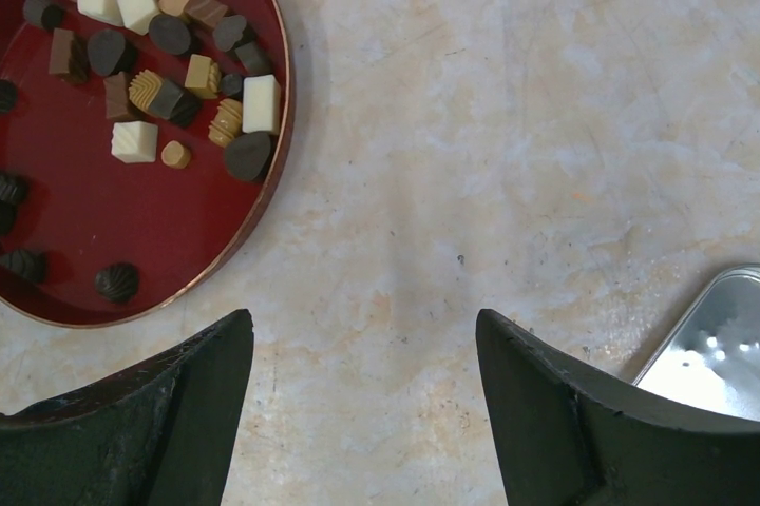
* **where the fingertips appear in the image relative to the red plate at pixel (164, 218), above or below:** below
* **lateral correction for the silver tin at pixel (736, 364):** right
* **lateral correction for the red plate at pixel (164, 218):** left
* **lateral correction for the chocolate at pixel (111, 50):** left
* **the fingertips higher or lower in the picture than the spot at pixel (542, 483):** higher
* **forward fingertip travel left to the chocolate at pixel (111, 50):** 24.1 centimetres
